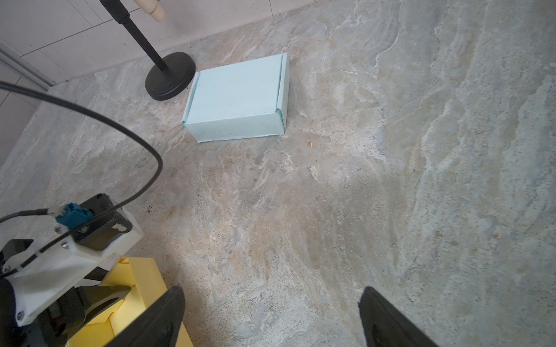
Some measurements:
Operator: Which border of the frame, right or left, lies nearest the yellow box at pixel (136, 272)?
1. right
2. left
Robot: 2.
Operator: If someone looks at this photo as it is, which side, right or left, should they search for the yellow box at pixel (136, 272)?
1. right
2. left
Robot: 2.
